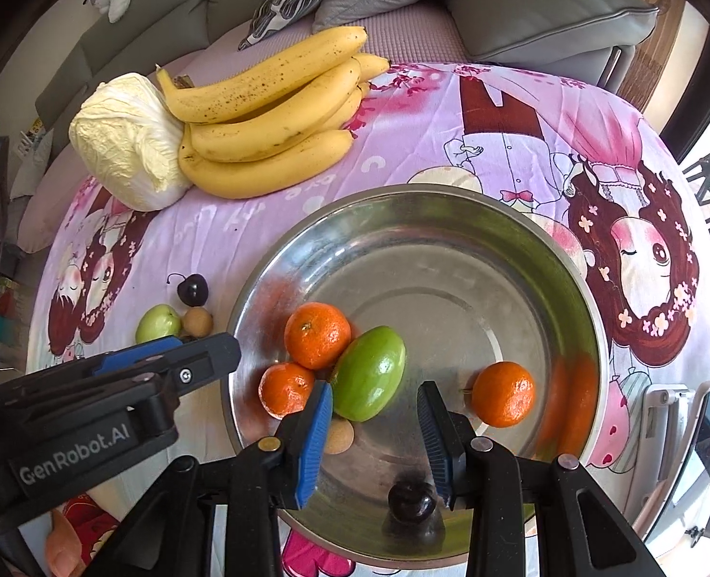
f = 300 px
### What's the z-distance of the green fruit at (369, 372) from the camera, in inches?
6.0

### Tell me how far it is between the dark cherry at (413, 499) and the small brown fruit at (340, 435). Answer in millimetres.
59

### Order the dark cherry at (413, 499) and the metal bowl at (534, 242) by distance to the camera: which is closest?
dark cherry

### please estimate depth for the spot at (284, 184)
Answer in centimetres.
24.9

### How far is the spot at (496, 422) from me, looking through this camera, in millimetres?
134

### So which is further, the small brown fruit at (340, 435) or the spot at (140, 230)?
spot at (140, 230)

